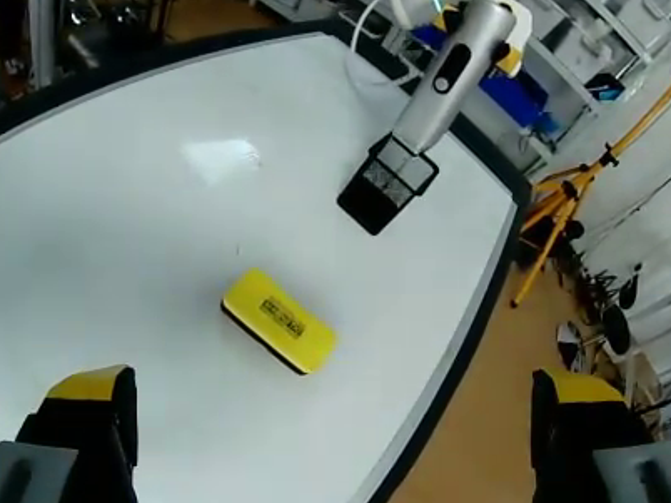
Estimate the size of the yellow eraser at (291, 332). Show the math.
Actual size ≈ 10.8 cm
Edge pixels: (234, 285), (324, 360)
Size in pixels = √((324 - 234)² + (360 - 285)²) = 117 px
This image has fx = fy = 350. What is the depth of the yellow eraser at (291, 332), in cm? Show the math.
Depth = focal length × actual size / size in pixels = 350 × 10.8 / 117 = 32.3 cm
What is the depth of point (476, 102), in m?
1.991
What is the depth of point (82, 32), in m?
1.025
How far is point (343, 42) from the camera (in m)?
0.746
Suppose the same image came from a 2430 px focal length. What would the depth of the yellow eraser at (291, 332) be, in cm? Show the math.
Depth = focal length × actual size / size in pixels = 2430 × 10.8 / 117 = 224.3 cm
